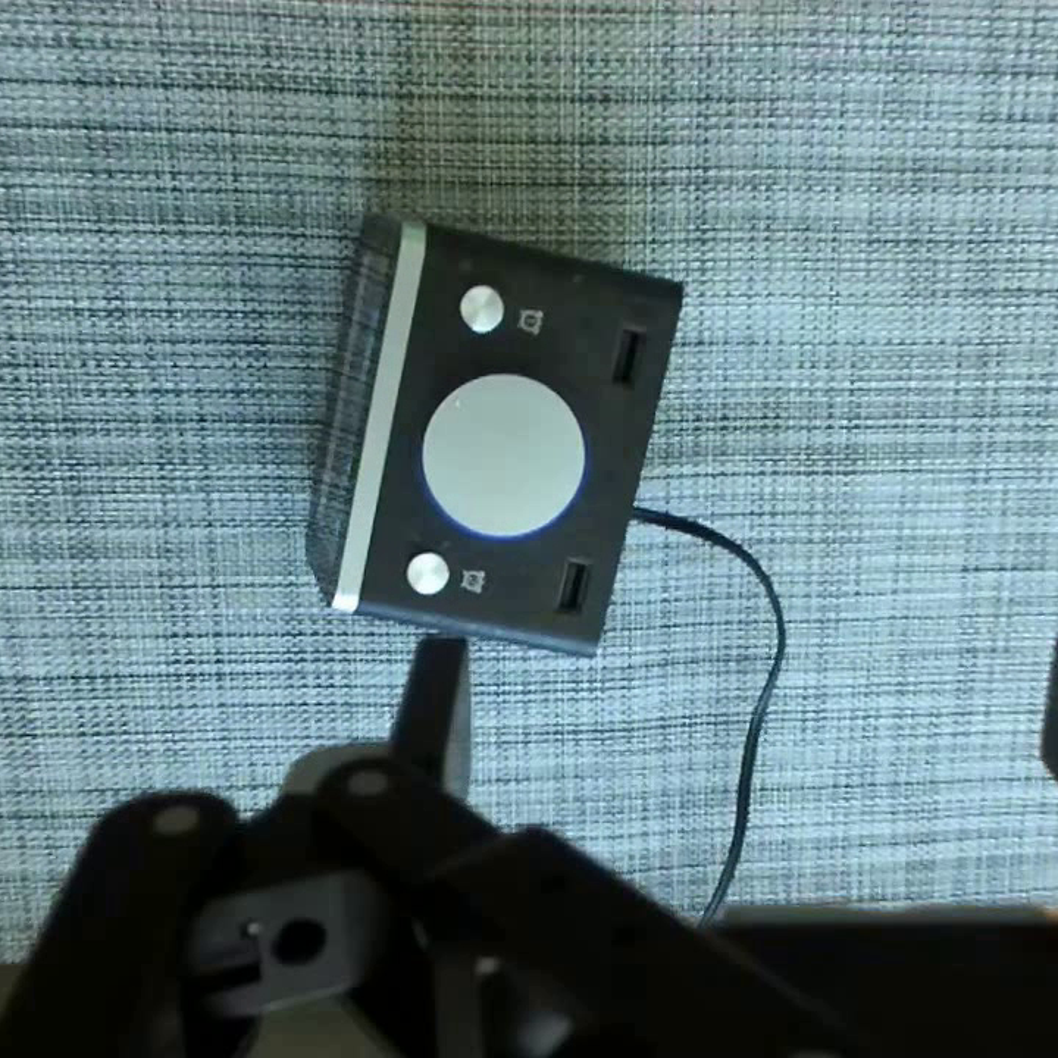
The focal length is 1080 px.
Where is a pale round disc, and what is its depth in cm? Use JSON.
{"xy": [503, 456], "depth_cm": 26.2}
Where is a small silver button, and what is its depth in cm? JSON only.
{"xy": [482, 309], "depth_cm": 25.6}
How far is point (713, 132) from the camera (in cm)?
31.2
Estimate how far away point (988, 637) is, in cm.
36.1
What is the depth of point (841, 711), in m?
0.36
